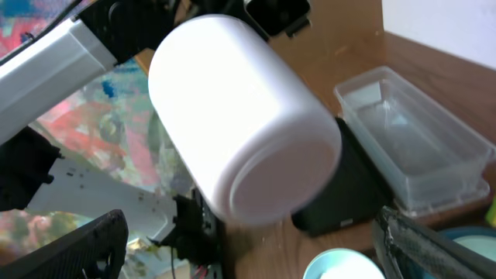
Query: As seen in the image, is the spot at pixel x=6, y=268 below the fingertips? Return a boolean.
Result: True
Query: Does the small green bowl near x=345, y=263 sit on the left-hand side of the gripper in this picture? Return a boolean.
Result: False
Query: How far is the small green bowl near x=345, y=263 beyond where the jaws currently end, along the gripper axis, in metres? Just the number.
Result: 0.207
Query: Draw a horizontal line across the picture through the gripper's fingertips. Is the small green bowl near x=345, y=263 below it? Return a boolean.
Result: True
